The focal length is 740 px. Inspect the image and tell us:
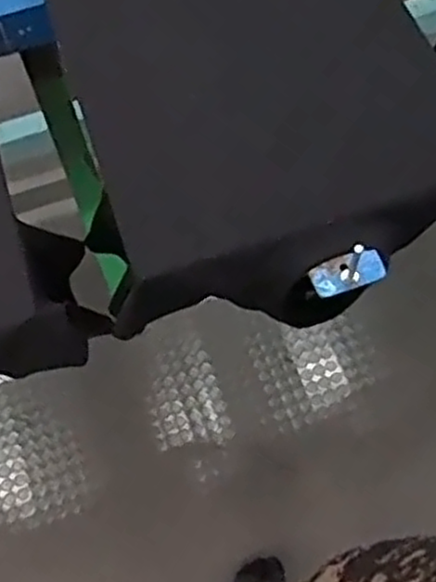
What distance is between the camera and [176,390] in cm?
156.2

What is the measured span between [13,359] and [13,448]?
2.282ft

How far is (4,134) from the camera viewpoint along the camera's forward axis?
5.032 ft

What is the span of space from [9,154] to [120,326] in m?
0.83

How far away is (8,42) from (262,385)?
823 mm

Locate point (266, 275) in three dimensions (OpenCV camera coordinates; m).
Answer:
(0.051, -0.017, 0.777)

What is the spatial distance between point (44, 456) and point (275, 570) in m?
0.50

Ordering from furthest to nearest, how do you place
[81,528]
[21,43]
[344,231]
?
[81,528]
[21,43]
[344,231]

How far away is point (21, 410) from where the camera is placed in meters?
1.54

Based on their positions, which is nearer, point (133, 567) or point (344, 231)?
point (344, 231)

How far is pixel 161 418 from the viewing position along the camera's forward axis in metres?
1.53

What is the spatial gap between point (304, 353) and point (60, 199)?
596 millimetres

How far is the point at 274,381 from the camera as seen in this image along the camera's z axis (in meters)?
1.51

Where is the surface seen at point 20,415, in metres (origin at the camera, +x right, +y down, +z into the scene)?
(-0.402, 0.252, 1.531)

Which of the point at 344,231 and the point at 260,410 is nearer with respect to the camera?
the point at 344,231

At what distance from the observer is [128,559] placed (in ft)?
4.76

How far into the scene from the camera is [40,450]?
1.50 metres

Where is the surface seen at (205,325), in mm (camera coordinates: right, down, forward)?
(-27, 72, 1588)

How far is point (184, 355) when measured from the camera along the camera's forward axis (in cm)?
158.2

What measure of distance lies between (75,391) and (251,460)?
15.62 inches

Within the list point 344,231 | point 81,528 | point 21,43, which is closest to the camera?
point 344,231

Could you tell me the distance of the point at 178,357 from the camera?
5.182 ft

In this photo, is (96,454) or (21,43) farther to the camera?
(96,454)
